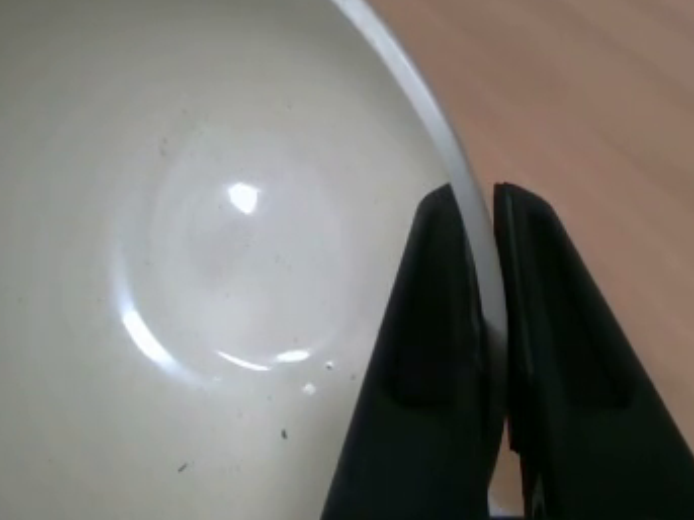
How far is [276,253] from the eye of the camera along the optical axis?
0.171 meters

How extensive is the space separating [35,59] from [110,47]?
0.053 feet

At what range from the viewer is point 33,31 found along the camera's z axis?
15.0 cm

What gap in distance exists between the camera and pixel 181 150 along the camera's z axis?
17.1 centimetres

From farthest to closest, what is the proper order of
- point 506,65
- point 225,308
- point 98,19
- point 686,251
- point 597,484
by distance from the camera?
1. point 506,65
2. point 686,251
3. point 225,308
4. point 98,19
5. point 597,484

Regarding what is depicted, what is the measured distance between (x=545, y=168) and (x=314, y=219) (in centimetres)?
34.4

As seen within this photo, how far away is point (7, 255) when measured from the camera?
17.2cm

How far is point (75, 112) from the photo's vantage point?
0.166m

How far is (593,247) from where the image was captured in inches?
16.41

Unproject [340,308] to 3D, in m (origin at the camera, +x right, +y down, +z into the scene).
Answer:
(-0.001, 0.012, 0.165)

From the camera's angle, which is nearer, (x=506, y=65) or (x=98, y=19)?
(x=98, y=19)

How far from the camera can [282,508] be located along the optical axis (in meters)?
0.162

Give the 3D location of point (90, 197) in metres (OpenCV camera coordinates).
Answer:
(-0.064, -0.016, 0.175)

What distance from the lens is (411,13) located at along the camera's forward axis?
60.0cm

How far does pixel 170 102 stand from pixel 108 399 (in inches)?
2.99

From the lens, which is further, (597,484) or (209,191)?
(209,191)

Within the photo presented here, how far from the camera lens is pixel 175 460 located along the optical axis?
0.174m

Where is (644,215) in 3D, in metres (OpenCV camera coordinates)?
(0.207, -0.031, 0.438)

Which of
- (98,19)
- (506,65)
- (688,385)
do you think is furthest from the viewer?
(506,65)

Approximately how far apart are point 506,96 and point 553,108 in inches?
1.55

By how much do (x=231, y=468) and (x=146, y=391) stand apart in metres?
0.030

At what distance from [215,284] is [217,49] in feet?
0.197
